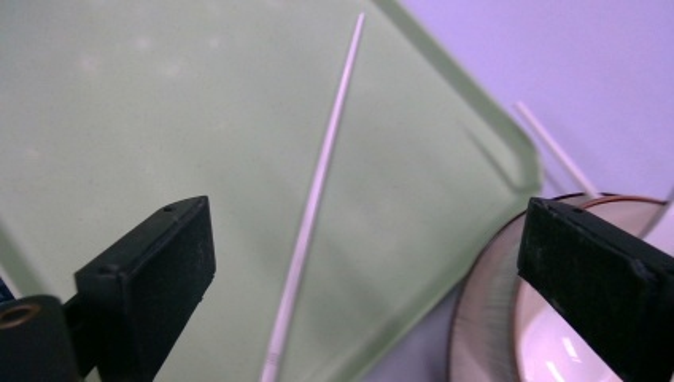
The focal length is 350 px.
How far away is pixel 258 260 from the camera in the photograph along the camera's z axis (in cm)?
18.5

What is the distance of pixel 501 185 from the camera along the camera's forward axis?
207mm

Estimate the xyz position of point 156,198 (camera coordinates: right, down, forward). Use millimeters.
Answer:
(-99, 4, 189)

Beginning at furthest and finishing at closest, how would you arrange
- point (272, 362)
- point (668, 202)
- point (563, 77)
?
point (563, 77) > point (272, 362) > point (668, 202)

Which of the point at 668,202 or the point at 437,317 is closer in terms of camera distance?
the point at 668,202

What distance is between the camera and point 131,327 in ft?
0.196

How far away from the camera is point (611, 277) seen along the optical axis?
0.217 feet

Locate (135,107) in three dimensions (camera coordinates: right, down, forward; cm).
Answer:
(-11.7, -4.9, 20.1)

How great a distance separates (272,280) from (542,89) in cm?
21.3

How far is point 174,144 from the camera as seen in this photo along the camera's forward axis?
197 millimetres

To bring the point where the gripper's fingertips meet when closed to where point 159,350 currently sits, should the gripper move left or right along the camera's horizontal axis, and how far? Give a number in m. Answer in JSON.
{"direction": "left", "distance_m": 0.044}

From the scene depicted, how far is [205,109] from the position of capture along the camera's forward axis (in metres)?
0.204

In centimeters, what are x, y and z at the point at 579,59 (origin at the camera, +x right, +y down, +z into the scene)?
(17.0, -9.2, 24.0)

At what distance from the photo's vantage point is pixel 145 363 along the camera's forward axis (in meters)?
0.064

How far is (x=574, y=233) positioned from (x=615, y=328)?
2.0cm

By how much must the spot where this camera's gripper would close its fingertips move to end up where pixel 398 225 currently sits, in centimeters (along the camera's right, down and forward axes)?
(2.6, 1.3, 8.3)

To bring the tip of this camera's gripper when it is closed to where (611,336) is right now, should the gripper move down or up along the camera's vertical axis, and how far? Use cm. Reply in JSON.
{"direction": "down", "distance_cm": 2.2}

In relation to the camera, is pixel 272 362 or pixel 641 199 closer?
pixel 641 199

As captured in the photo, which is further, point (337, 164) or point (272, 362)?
point (337, 164)

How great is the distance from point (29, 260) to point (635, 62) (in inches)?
15.58

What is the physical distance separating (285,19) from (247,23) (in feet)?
0.081

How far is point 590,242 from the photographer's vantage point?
0.234 feet

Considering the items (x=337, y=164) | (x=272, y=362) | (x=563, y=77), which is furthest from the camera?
(x=563, y=77)

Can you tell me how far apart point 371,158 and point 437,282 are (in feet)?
0.259

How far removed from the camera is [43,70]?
20.2 cm

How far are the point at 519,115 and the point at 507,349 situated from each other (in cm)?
15.5

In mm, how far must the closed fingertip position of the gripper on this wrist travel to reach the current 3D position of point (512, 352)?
75
